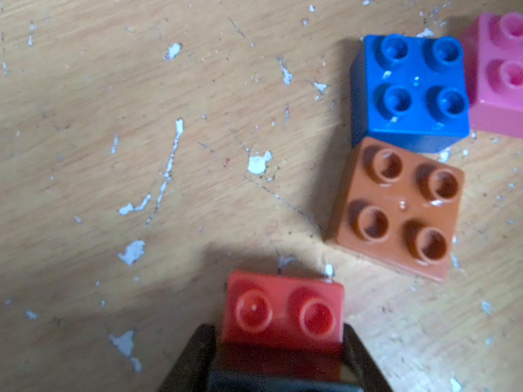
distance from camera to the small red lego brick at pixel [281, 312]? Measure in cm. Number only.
8.5

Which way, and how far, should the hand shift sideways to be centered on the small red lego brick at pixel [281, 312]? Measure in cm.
right by 0.3

